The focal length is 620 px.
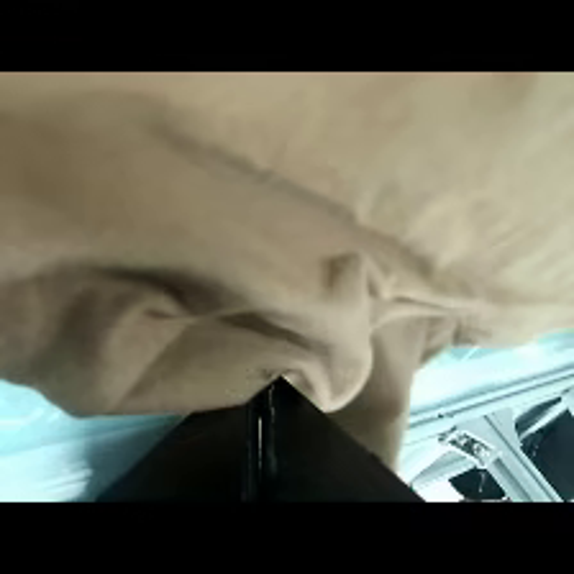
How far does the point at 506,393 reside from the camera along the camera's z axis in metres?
0.456

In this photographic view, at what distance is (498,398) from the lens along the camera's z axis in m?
0.450
